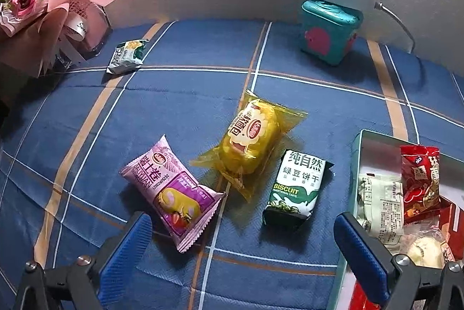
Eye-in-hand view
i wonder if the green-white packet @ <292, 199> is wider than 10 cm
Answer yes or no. no
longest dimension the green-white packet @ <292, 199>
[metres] 0.071 m
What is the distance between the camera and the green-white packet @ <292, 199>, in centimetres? 18.1 cm
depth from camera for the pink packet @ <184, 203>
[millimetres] 179 mm
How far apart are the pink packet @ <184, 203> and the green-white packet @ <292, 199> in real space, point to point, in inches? 3.7 in
